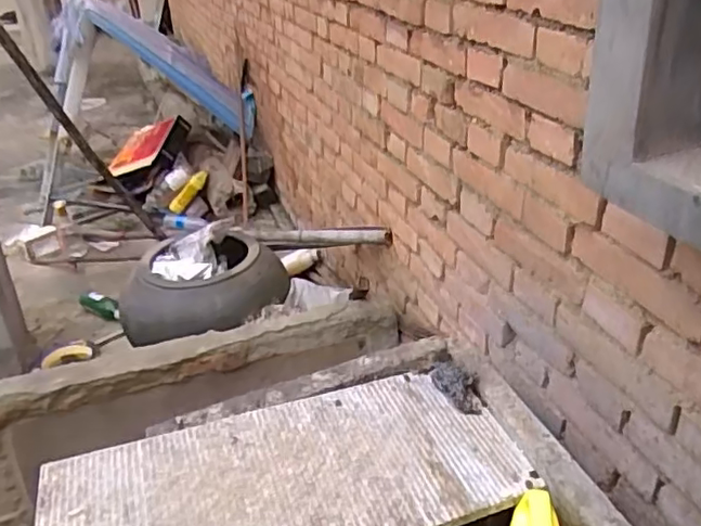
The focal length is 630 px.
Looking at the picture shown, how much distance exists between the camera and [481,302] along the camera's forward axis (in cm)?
117.5

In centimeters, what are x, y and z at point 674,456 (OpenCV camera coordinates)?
(40.1, 23.7, 75.7)

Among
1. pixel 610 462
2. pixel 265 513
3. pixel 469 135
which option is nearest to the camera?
pixel 265 513

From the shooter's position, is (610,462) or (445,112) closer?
(610,462)

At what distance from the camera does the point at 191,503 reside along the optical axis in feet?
2.682

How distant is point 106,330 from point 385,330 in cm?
108.7

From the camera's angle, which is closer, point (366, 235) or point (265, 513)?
point (265, 513)

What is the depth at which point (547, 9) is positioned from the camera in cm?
81.1

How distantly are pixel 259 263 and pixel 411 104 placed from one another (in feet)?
2.432

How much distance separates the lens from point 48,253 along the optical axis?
2.610 m

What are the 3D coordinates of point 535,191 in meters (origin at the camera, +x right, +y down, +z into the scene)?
(0.282, -0.109, 0.929)

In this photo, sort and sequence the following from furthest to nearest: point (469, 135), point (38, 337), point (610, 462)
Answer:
point (38, 337), point (469, 135), point (610, 462)

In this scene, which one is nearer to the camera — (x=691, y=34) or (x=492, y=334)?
(x=691, y=34)

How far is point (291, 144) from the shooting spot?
2.417 meters

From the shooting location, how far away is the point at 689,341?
2.269 ft

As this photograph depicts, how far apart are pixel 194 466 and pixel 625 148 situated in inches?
26.03

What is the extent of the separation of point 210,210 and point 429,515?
87.16 inches

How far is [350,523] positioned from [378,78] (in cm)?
100.1

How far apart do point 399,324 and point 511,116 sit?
70.8cm

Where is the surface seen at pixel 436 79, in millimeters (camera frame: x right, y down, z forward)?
(165, -347, 1168)

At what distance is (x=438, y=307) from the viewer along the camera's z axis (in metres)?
1.373

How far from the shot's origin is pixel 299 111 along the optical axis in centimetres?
220.0

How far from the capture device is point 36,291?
8.150 ft
